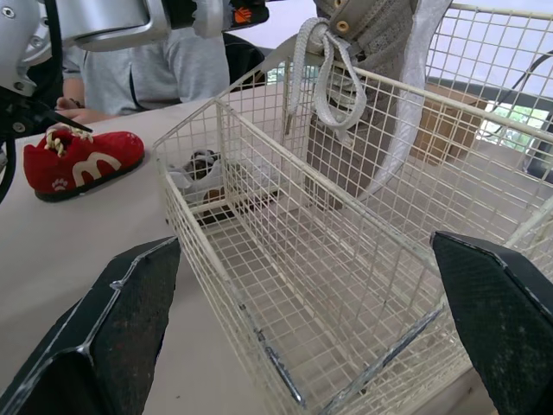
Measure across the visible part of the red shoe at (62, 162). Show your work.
True size: about 13.0 cm
Endpoints: (27, 179), (128, 132)
Size in the image = sqrt((128 - 27)^2 + (179 - 132)^2) = 111 px
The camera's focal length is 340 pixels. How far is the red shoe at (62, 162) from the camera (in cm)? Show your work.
Distance from the camera = focal length * true size / size in the image = 340 * 13.0 / 111 = 39.8 cm
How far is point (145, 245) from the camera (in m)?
0.084
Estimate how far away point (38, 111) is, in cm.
21.8
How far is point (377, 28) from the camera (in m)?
0.211
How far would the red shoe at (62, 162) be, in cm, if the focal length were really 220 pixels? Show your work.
Distance from the camera = focal length * true size / size in the image = 220 * 13.0 / 111 = 25.8 cm
